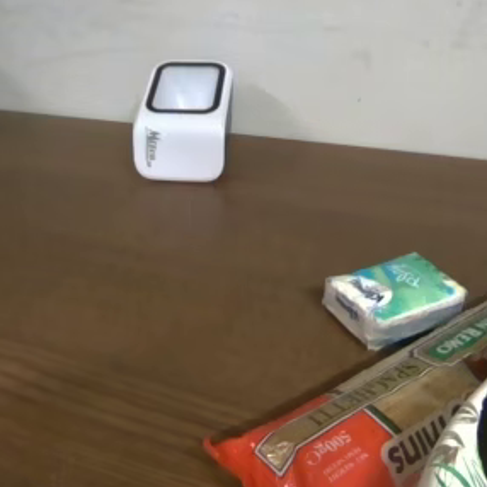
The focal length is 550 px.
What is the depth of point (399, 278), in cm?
35.8
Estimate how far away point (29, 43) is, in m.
0.704
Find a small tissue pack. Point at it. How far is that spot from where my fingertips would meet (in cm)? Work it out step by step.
Where the fingertips would meet: pixel (205, 408), depth ≈ 9.5 cm
Small tissue pack: pixel (399, 298), depth ≈ 34.1 cm
Ahead = object depth − fingertip depth = 34.1 − 9.5 = 24.6 cm
Right of the fingertips ≈ 11.9 cm
Down from the fingertips ≈ 2.3 cm
Distance = √(ahead² + right² + down²) = √(24.6² + 11.9² + 2.3²) = 27.4 cm
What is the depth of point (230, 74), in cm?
59.0
